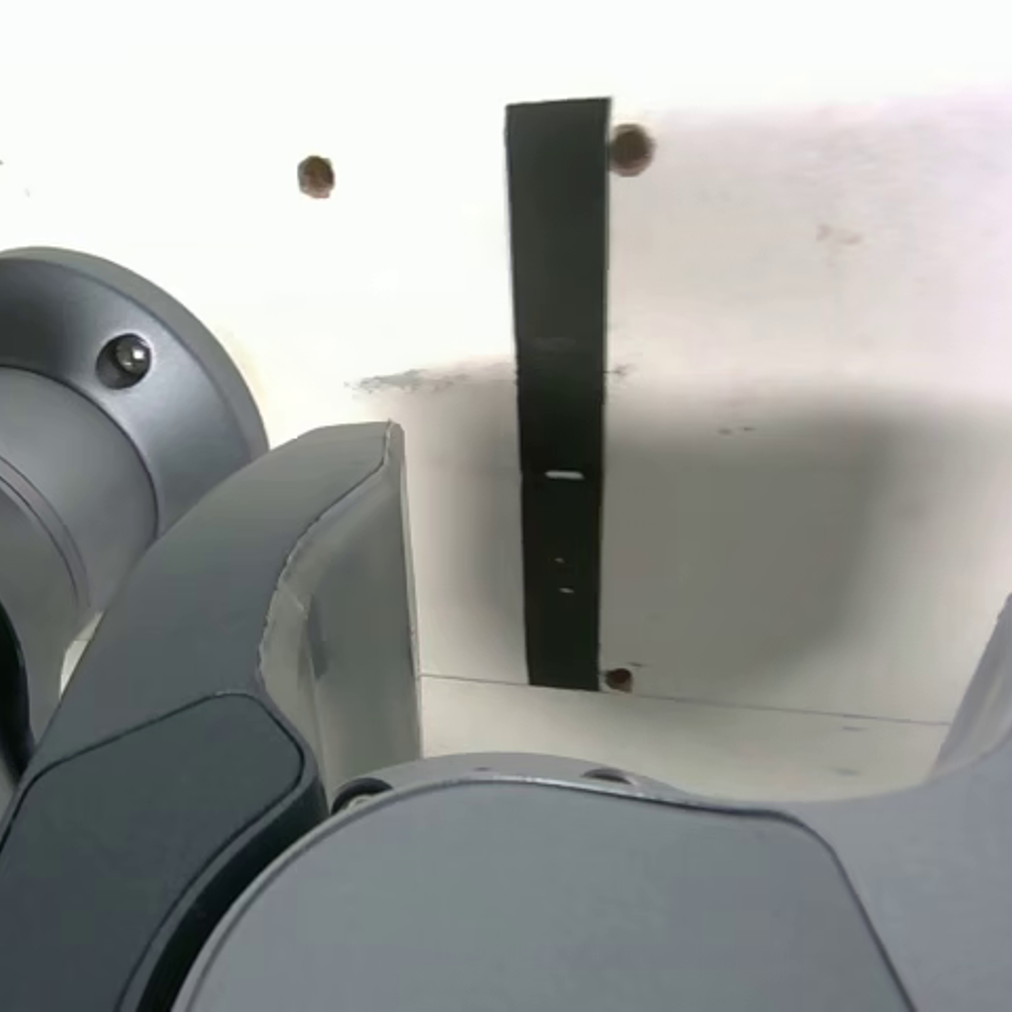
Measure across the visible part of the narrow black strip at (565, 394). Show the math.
True size ≈ 1.9 cm
Endpoints: (519, 394), (604, 394)
Size in the image = 604 − 519 = 85 px
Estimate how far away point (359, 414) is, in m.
0.201
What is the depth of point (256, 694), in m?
0.074
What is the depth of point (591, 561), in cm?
20.7
